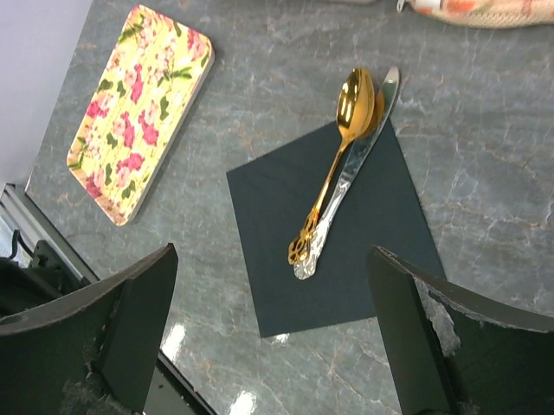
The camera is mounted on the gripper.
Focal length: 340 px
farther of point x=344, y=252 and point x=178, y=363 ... point x=178, y=363
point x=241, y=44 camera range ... 43 centimetres
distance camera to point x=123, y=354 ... 10 centimetres
